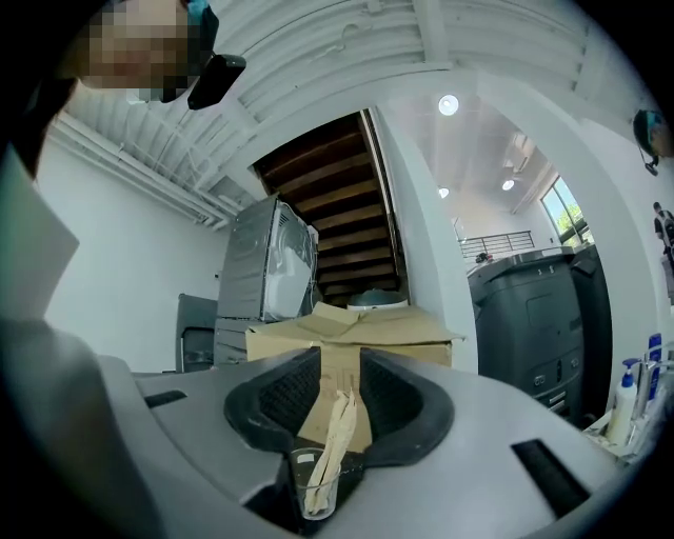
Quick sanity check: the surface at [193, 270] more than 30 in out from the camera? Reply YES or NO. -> YES
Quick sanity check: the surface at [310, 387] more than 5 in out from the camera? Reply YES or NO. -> NO
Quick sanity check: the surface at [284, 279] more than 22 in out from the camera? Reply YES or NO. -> YES
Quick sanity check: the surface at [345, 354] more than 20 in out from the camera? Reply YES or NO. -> NO
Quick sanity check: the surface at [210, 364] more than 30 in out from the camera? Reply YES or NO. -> YES
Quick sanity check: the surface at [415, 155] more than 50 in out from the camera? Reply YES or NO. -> NO
